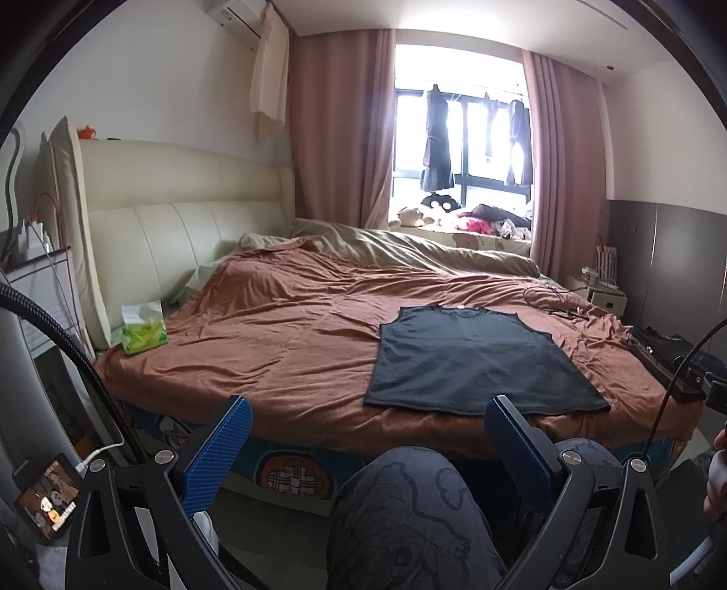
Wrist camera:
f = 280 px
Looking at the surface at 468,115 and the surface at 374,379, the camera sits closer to the surface at 374,379.
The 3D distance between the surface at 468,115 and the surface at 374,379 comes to 245cm.
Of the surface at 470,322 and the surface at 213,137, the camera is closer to the surface at 470,322.
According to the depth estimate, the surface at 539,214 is 155cm from the camera.
